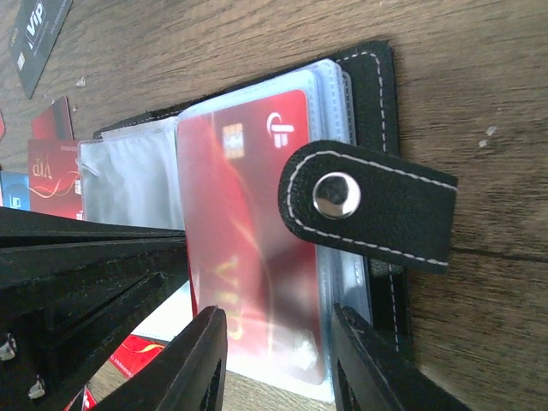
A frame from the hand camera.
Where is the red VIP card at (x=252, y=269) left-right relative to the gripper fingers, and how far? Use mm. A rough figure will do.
Left by 8 mm.
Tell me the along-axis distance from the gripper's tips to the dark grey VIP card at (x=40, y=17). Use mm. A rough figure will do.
Approximately 169 mm.
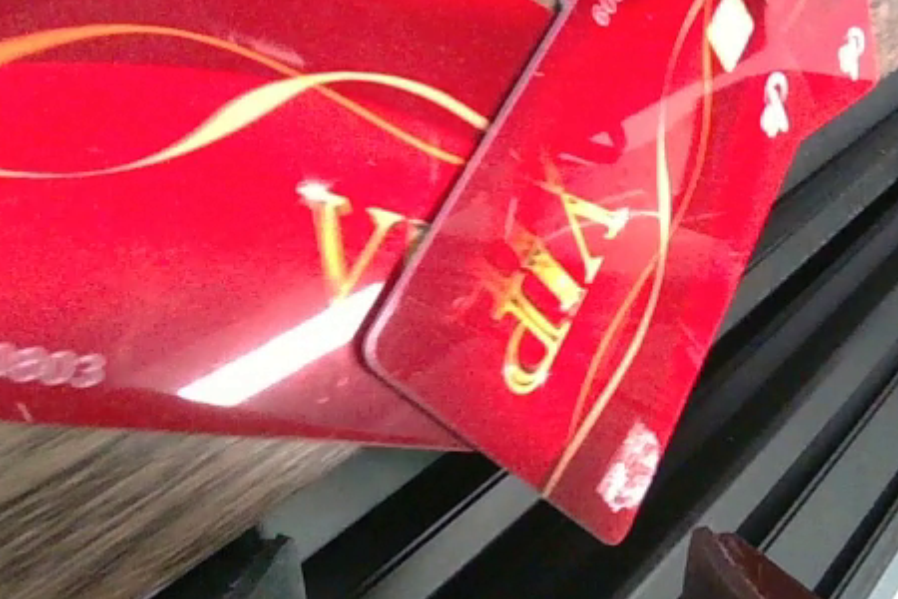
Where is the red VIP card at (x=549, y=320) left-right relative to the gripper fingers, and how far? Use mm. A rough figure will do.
Right by 7 mm.
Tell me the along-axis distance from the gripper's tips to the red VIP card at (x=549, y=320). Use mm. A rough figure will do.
Approximately 16 mm.
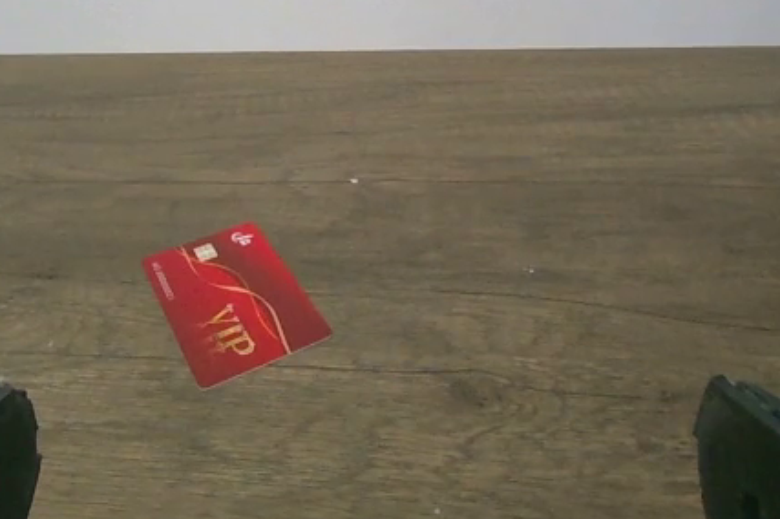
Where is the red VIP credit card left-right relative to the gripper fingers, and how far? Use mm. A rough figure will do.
Left by 49 mm.
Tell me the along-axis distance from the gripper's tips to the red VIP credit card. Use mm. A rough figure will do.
Approximately 161 mm.
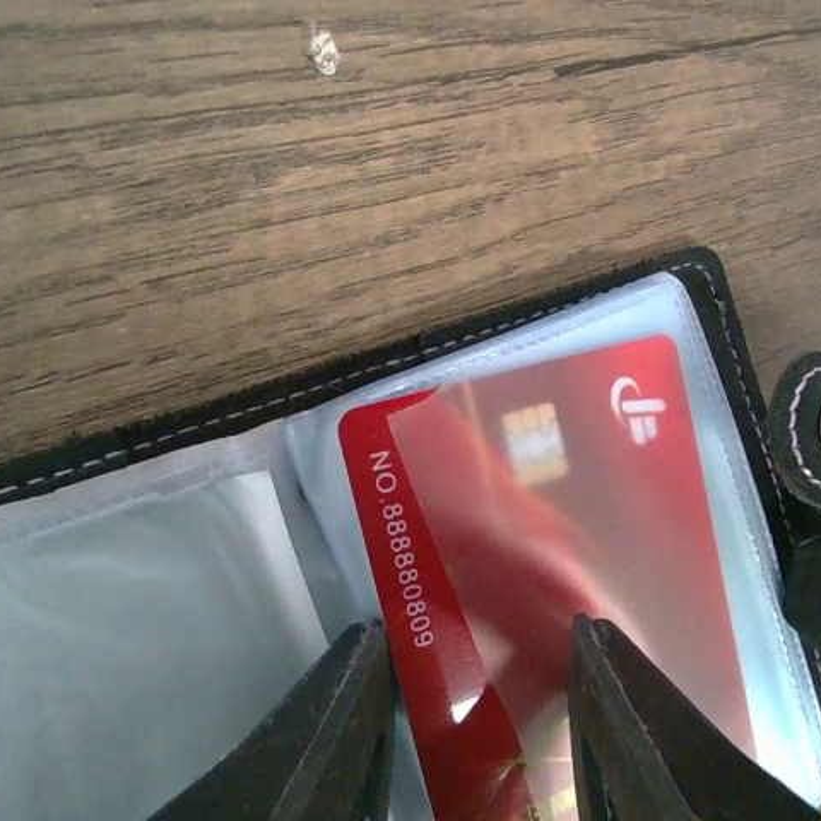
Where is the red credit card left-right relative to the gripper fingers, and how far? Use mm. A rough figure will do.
Right by 7 mm.
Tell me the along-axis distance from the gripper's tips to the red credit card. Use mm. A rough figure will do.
Approximately 15 mm.
